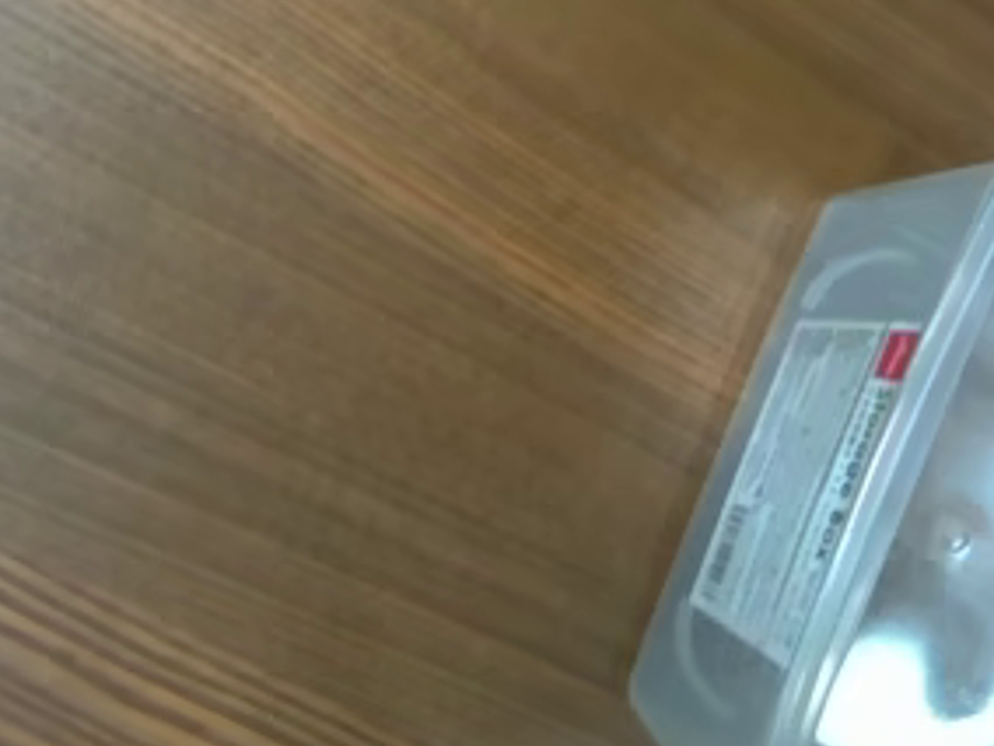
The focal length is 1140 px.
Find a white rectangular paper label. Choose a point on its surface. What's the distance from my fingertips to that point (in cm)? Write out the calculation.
Where the fingertips would meet: at (486, 700), depth ~ 9.5 cm
White rectangular paper label: at (841, 365), depth ~ 28.0 cm
Forward = object depth - fingertip depth = 28.0 - 9.5 = 18.5 cm
Right of the fingertips ~ 8.5 cm
Down from the fingertips ~ -1.7 cm
Straight-line distance = sqrt(forward**2 + right**2 + down**2) = sqrt(18.5**2 + 8.5**2 + (-1.7)**2) = 20.4 cm
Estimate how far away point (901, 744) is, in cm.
34.6
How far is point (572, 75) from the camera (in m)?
0.313
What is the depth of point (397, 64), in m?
0.300
